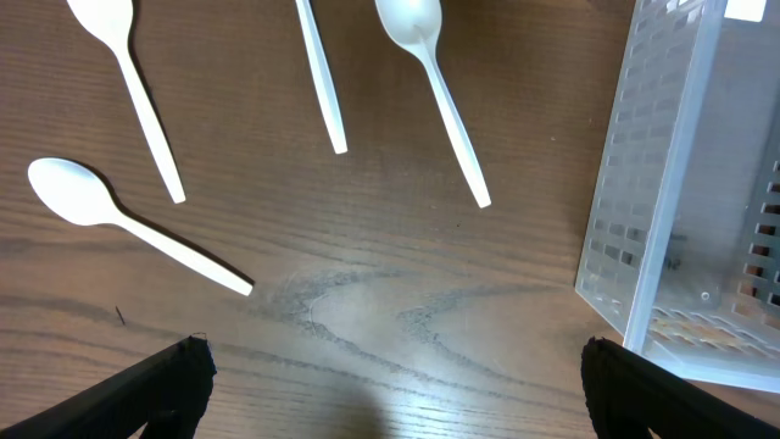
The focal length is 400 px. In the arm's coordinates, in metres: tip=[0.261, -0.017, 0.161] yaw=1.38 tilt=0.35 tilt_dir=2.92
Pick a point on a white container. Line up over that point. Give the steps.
White container: at (678, 274)
Going straight down, the gripper lands at: (388, 243)
Gap right in the image ≈ 0.198 m
Gap up in the image ≈ -0.019 m
Image right, in the arm's axes = (cos(yaw), sin(yaw)) = (cos(1.38), sin(1.38)) = (0.190, 0.982)
Image up, in the arm's axes = (-sin(yaw), cos(yaw)) = (-0.982, 0.190)
Move = gap right × image right + gap up × image up = 0.198 × (0.190, 0.982) + (-0.019) × (-0.982, 0.190) = (0.056, 0.191) m
Target = tip + move = (0.261, -0.017) + (0.056, 0.191) = (0.317, 0.174) m
Distance to move = √(0.056² + 0.191²) = 0.199 m
Lined up already (within 0.02 m)? 0.199 ≥ 0.02, so no
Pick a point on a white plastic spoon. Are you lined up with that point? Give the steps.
White plastic spoon: at (71, 189)
Going straight down, the gripper lands at: (388, 243)
Gap right in the image ≈ -0.214 m
Gap up in the image ≈ 0.034 m
Image right, in the arm's axes = (cos(yaw), sin(yaw)) = (cos(1.38), sin(1.38)) = (0.190, 0.982)
Image up, in the arm's axes = (-sin(yaw), cos(yaw)) = (-0.982, 0.190)
Move = gap right × image right + gap up × image up = -0.214 × (0.190, 0.982) + 0.034 × (-0.982, 0.190) = (-0.074, -0.204) m
Target = tip + move = (0.261, -0.017) + (-0.074, -0.204) = (0.187, -0.221) m
Distance to move = √((-0.074)² + (-0.204)²) = 0.217 m
Lined up (within 0.02 m)? 0.217 ≥ 0.02, so no
